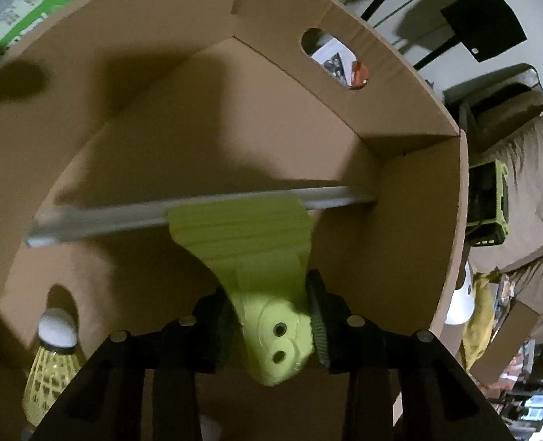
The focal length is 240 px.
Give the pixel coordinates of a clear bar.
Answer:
(106, 216)

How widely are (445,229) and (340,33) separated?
0.486 ft

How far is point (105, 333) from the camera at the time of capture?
10.6 centimetres

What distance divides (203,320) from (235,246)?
0.121ft

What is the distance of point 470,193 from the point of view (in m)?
0.299

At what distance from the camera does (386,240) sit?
0.145 metres

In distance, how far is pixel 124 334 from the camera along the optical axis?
6.5 cm

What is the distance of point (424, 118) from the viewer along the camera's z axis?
141 millimetres

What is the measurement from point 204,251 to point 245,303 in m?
0.028

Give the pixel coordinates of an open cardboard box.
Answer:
[412,229]

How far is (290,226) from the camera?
11.9cm

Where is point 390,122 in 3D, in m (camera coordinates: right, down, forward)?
(0.099, -0.082, 0.167)

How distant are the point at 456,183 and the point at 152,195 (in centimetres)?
19.0

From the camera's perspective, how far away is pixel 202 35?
0.141 m

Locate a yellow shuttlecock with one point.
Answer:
[52, 363]

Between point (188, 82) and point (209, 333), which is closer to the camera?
point (209, 333)

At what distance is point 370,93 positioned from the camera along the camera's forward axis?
15.6cm

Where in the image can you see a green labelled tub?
(29,11)

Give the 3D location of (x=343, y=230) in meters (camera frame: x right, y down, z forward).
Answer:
(0.055, 0.008, 0.175)

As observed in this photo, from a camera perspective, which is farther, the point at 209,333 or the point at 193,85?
the point at 193,85

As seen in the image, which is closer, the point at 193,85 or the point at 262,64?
the point at 193,85
